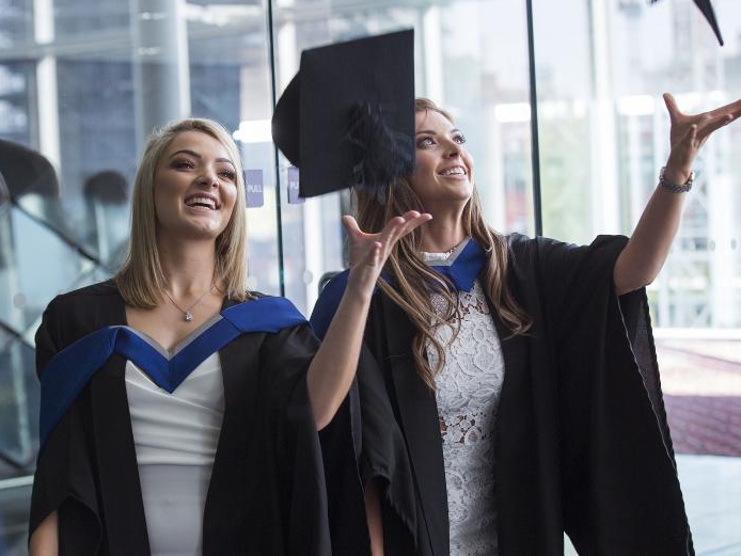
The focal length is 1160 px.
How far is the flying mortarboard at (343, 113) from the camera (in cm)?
232.0
